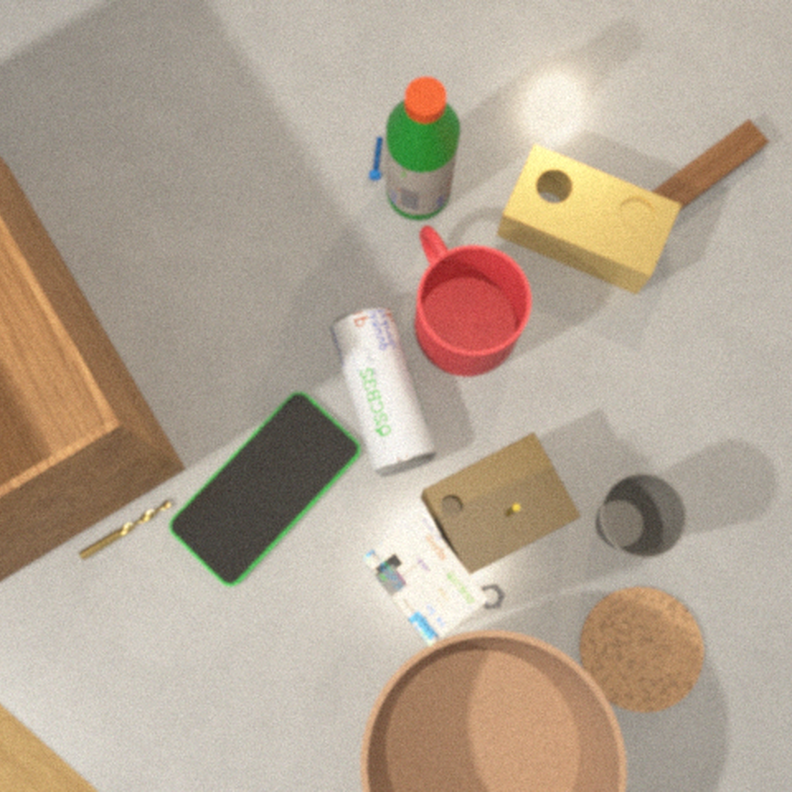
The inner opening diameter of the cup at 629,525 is 0.06 m.
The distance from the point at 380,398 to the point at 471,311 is 0.12 m.
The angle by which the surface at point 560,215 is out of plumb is 90°.
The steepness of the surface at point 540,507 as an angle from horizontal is 0°.
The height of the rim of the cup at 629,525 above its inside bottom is 0.08 m.
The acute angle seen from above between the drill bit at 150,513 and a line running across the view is 32°.
